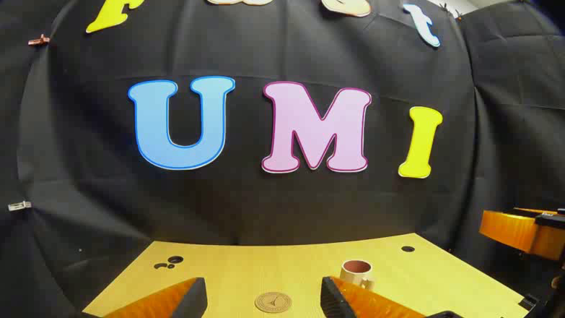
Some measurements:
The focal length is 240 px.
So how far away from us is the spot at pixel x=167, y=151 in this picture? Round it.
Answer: 66 cm.
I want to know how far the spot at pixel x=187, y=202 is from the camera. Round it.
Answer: 72 cm.
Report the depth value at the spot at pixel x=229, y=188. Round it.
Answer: 73 cm.
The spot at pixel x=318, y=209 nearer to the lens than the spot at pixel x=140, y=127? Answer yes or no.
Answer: No.
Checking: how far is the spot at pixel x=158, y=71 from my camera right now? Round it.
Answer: 63 cm.
